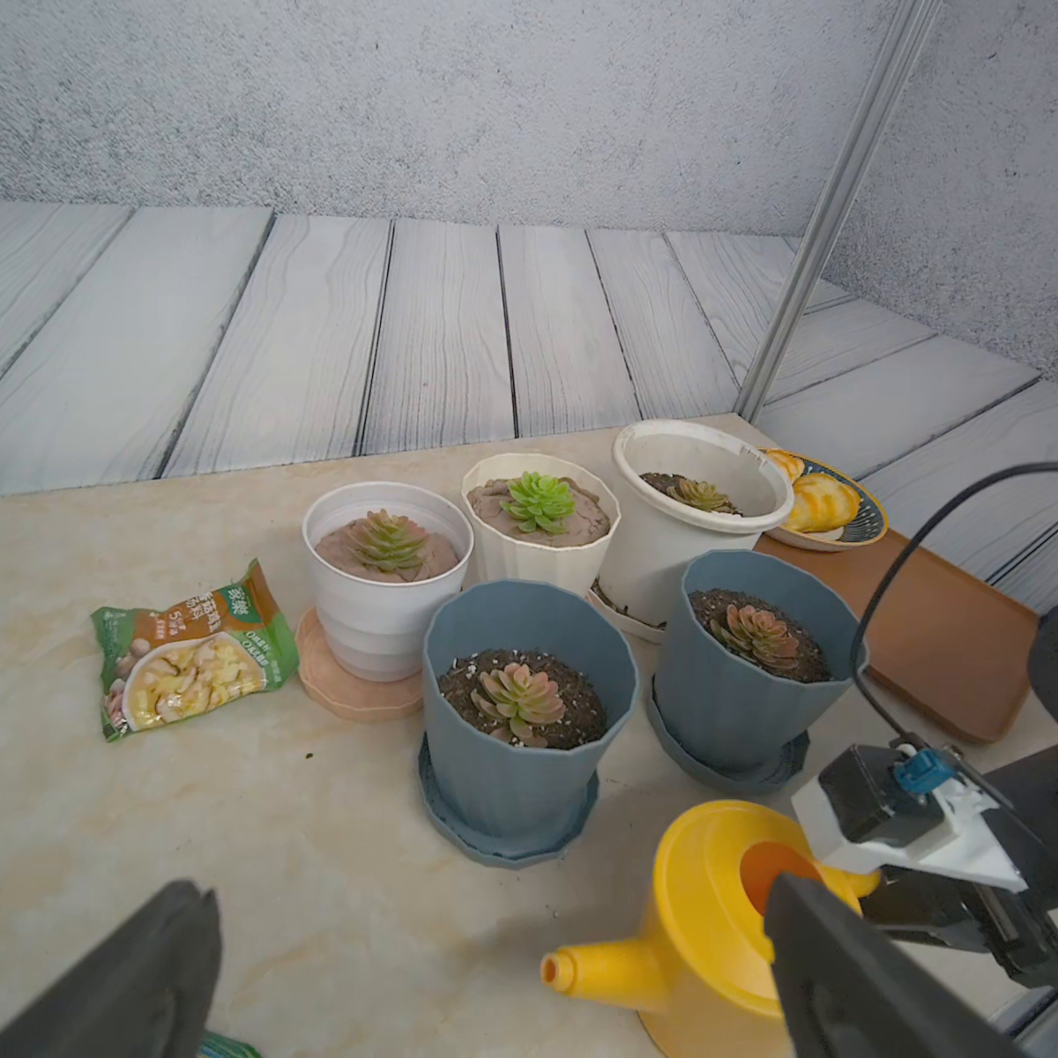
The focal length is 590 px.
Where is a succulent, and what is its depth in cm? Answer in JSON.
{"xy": [521, 703], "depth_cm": 38.7}
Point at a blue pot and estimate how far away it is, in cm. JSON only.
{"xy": [733, 711], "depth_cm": 42.2}
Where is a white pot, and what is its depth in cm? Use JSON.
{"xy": [375, 614], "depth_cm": 42.4}
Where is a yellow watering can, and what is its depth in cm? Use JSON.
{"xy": [692, 972], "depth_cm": 26.8}
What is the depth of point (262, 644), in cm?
48.2
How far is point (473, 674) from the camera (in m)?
0.413
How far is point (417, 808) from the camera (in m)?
0.420
